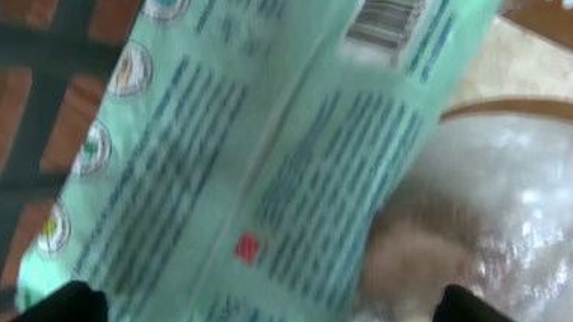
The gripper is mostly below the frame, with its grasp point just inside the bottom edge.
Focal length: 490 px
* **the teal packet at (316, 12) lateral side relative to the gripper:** right
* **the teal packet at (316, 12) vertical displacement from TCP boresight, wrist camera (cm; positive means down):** -5.0
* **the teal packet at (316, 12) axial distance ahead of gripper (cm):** 3.4
